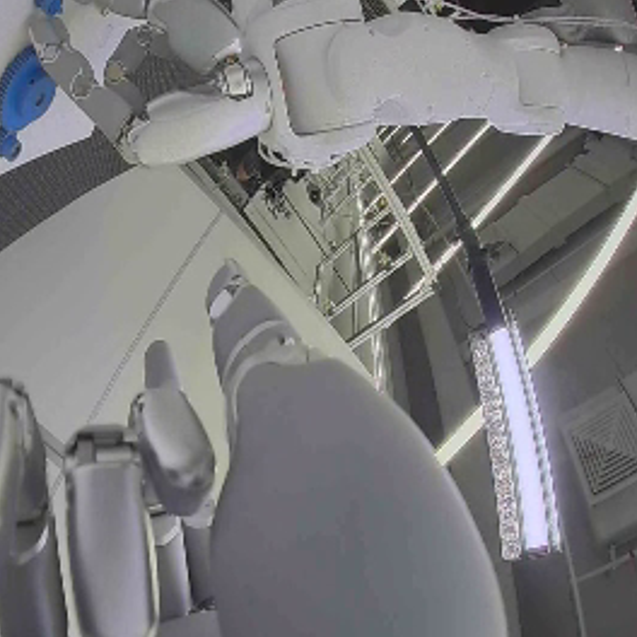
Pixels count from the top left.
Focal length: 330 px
What distance is point 510,464 from the camera at (inches)? Number only.
Answer:
20.3
Estimate the camera's range to point 102,160. (in inches) Number only.
Answer:
16.7
does point 34,384 exceed 10 in in distance from the camera
True or false?
Answer:
True.
Now find how far point 44,392 is from point 510,464. (in inches) Number only.
Answer:
47.9
Please report the distance between the lens and point 90,401. (in inches) Number only.
Answer:
34.7
Is point 54,184 less than 20 in out from the lens? True or false?
Answer:
True.
From where this photo was taken, how far away is point 396,351 (inches)? Number only.
Answer:
95.7
Under 10 in from the camera, point 44,392? True or false?
Answer:
False.
